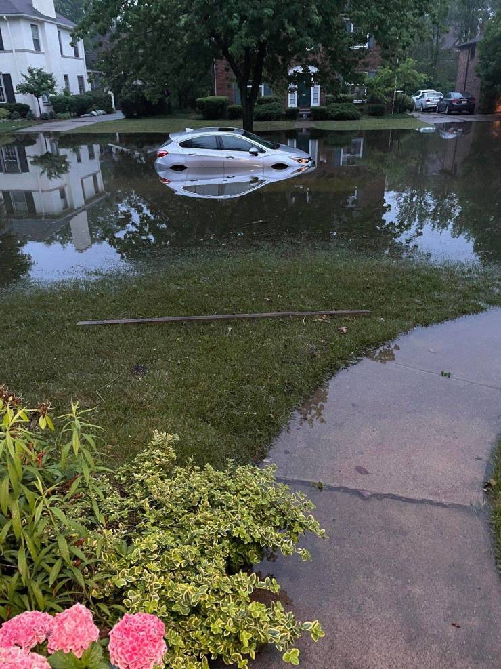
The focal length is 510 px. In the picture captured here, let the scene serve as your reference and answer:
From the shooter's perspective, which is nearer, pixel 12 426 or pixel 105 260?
pixel 12 426

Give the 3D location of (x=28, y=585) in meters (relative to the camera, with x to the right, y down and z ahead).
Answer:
(-0.90, 1.02, 2.06)

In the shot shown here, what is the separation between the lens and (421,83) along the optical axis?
162 ft

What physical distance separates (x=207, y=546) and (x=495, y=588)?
1605 millimetres

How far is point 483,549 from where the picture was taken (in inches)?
118

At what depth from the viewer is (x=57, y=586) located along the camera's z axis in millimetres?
2146

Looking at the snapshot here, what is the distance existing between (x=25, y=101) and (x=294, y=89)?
82.7 ft

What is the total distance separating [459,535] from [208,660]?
1674mm

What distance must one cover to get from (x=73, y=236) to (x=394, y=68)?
3442cm

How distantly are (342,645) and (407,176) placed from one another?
1472 centimetres

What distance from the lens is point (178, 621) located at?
88.0 inches

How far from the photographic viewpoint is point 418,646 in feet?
8.13

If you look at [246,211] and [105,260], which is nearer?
[105,260]

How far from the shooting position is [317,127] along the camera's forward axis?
31.9 m

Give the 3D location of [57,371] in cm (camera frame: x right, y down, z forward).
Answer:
(-187, 36, 492)

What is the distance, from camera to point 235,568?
273cm

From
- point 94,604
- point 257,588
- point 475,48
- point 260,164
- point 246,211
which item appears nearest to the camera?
point 94,604

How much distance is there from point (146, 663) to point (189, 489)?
3.88 feet

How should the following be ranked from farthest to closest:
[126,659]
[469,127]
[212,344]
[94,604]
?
[469,127] > [212,344] > [94,604] > [126,659]

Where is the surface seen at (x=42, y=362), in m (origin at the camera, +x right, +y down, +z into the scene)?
(-2.09, 0.28, 5.09)

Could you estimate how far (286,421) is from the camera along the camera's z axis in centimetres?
425

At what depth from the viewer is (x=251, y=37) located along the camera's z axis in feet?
58.6

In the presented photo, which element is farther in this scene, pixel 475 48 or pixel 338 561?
pixel 475 48
